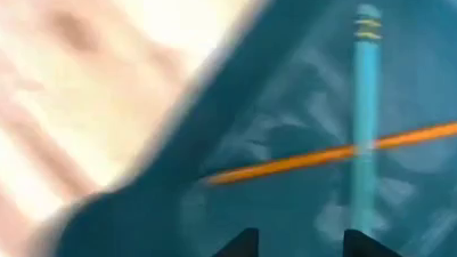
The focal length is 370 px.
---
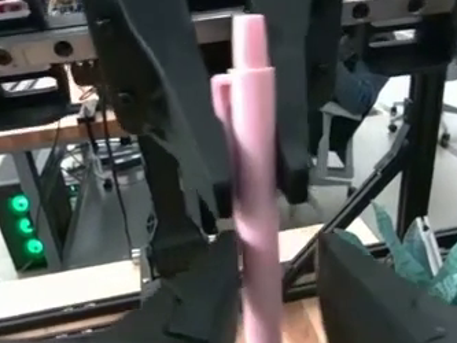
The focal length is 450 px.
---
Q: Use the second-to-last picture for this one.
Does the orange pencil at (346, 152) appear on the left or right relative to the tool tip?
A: Right
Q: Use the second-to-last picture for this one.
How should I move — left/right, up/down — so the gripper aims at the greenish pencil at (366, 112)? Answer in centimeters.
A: Right by 4.9 cm / up by 1.7 cm
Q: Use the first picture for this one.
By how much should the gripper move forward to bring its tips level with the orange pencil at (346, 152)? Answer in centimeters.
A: ~13.8 cm
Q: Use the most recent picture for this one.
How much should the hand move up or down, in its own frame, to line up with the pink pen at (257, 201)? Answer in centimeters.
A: Up by 1.6 cm
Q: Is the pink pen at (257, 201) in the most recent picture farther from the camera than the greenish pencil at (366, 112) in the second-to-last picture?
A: No
